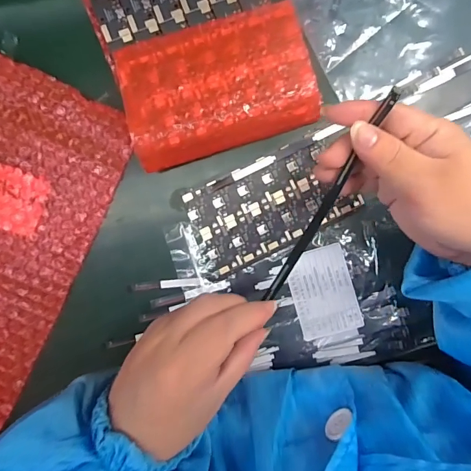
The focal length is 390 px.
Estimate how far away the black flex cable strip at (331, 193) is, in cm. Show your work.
Endpoints: (396, 89), (268, 300)
True size ≈ 14.5 cm
Size in pixels = √((396 − 268)² + (300 − 89)²) = 247 px
Distance = focal length × true size / size in pixels = 390 × 14.5 / 247 = 22.9 cm
